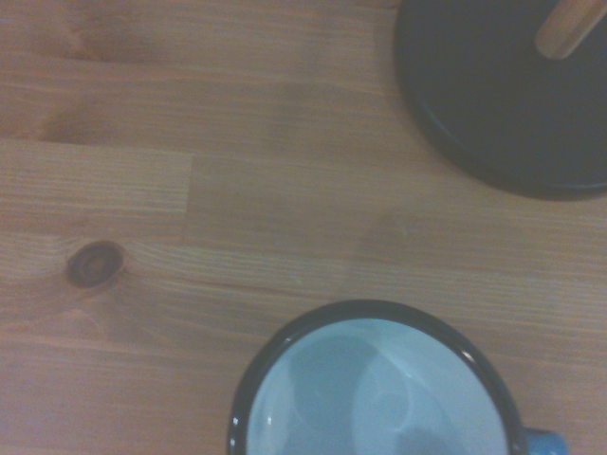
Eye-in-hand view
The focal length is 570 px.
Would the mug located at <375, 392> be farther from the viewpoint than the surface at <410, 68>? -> No
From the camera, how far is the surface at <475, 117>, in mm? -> 276
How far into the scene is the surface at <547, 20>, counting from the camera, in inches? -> 10.8
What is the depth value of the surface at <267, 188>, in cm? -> 28.0
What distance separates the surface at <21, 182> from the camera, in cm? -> 27.9
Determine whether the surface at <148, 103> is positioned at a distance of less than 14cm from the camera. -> No
